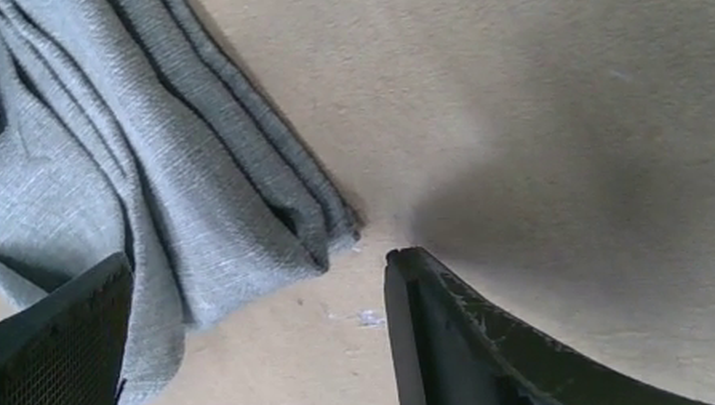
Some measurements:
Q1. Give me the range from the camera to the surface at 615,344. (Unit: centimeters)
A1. 14.5

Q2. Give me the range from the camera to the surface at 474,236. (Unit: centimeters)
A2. 14.7

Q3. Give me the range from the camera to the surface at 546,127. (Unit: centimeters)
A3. 12.5

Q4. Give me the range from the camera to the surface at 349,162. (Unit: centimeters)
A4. 15.3

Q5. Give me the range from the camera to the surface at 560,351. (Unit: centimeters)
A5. 9.8

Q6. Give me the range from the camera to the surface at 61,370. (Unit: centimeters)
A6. 10.2

